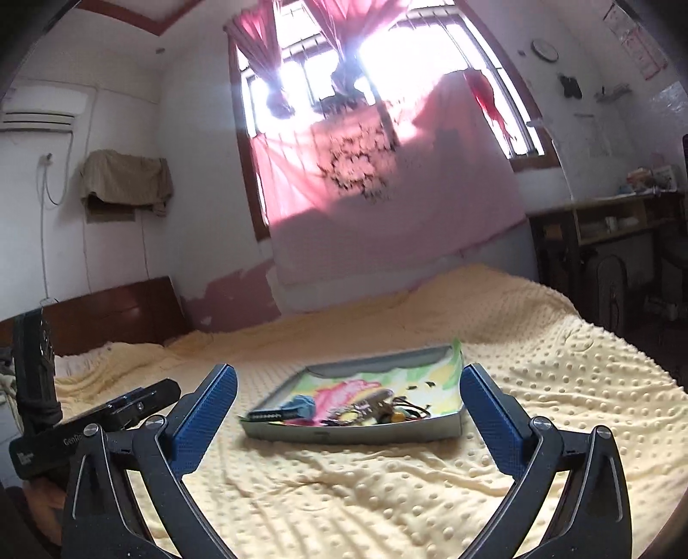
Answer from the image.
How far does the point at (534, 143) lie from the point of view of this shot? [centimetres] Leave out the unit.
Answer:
99.5
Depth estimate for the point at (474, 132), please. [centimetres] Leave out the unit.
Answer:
103.0
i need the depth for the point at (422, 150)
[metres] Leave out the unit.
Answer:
1.132
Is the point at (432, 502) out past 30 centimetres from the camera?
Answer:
Nope
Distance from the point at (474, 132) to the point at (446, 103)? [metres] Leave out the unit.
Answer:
0.216
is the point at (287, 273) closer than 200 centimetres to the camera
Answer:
Yep
